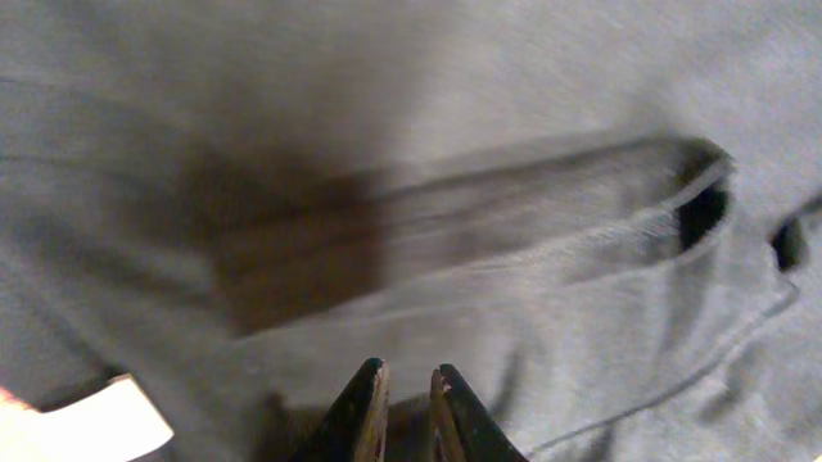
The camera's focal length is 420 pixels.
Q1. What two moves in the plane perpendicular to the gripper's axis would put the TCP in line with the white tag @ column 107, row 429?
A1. 9.9 centimetres left, 4.5 centimetres down

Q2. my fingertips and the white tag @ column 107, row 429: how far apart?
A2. About 11.1 centimetres

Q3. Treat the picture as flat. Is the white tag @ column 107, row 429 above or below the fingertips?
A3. Below

